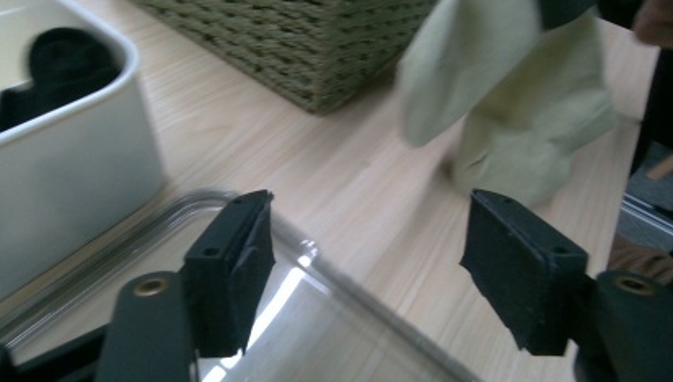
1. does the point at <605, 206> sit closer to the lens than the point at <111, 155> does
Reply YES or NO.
NO
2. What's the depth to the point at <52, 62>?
approximately 0.148 m
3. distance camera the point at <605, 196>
approximately 0.241 m
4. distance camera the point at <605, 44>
approximately 0.382 m
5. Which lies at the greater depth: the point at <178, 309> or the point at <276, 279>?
the point at <276, 279>
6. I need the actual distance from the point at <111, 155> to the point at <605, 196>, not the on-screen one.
approximately 0.295 m
